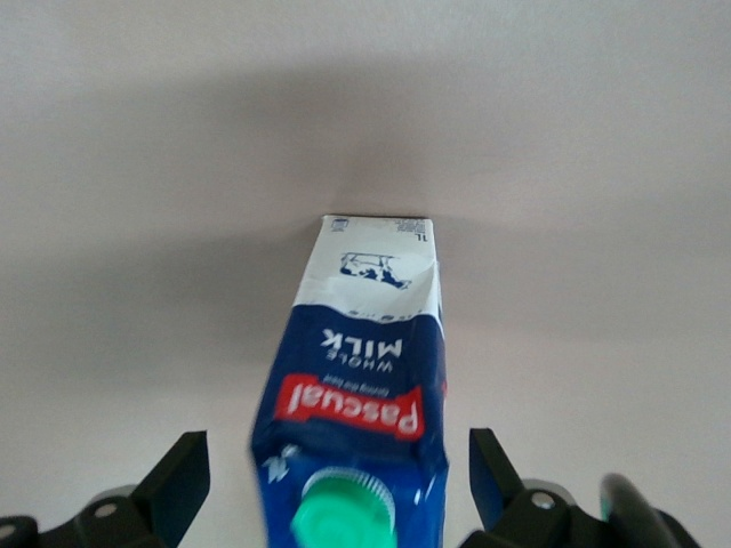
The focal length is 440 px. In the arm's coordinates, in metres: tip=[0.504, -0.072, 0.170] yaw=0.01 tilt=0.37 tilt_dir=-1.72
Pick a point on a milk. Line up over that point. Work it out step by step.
Milk: pixel (366, 378)
Where the gripper would land: (339, 436)
Error right in the image ≈ 0.009 m
Error up in the image ≈ 0.008 m
Image right, in the arm's axes = (cos(yaw), sin(yaw)) = (cos(0.01), sin(0.01)) = (1.000, 0.010)
Image up, in the arm's axes = (-sin(yaw), cos(yaw)) = (-0.010, 1.000)
Move = error right · image right + error up · image up = 0.009 · (1.000, 0.010) + 0.008 · (-0.010, 1.000) = (0.009, 0.008) m
Target = tip + move = (0.504, -0.072) + (0.009, 0.008) = (0.513, -0.064) m
Length of the move = √(0.009² + 0.008²) = 0.012 m
Lined up already (within 0.02 m)? 0.012 < 0.02, so yes
